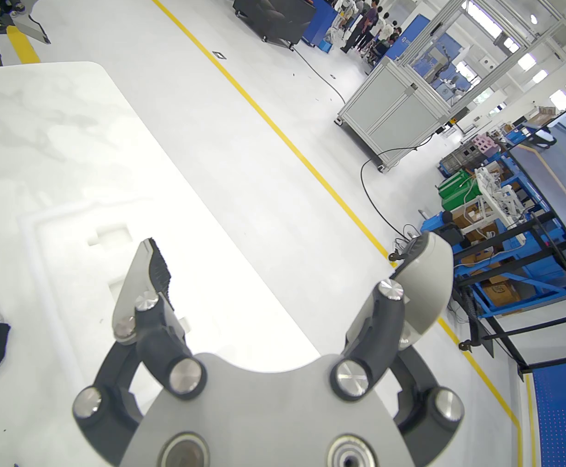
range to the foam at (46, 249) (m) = 0.27
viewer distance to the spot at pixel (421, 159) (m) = 4.42
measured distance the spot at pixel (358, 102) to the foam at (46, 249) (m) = 3.05
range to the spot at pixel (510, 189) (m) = 2.03
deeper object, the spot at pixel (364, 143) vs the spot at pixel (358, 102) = spot at pixel (364, 143)
